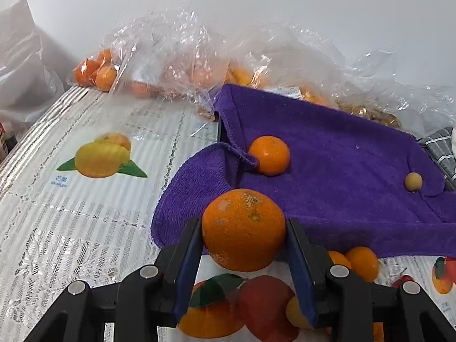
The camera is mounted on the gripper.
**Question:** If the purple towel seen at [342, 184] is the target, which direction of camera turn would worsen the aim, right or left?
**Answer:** left

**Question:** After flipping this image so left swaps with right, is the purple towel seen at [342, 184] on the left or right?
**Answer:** left

